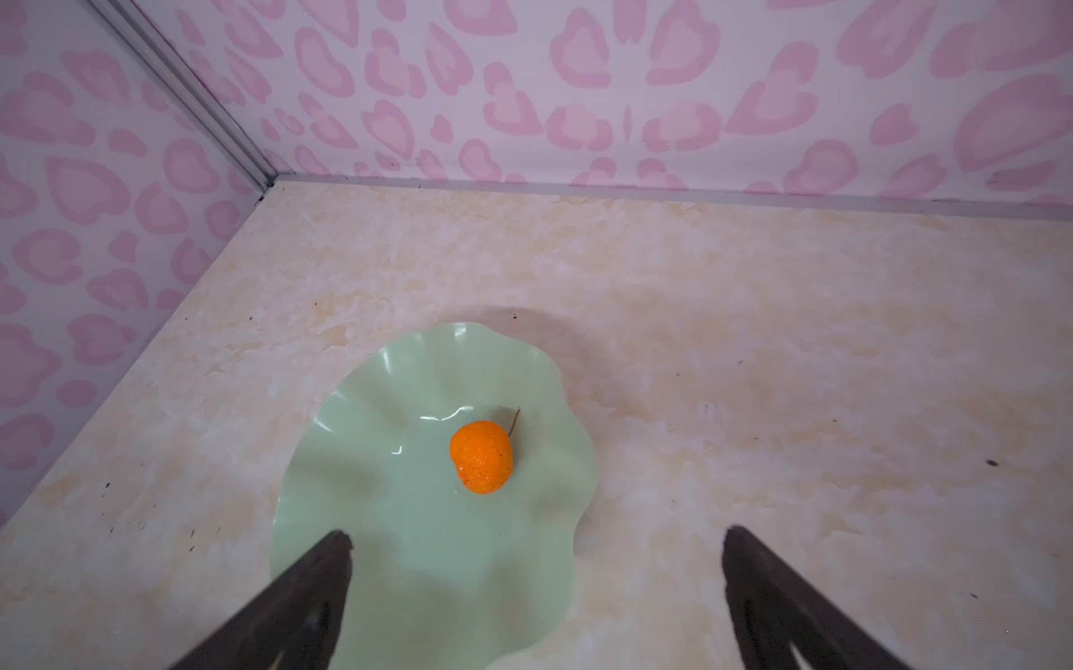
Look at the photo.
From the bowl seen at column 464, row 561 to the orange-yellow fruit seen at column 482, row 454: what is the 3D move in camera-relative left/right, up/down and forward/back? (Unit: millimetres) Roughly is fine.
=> 15 millimetres to the right, 77 millimetres up and 12 millimetres back
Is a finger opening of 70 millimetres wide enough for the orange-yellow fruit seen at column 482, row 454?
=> Yes
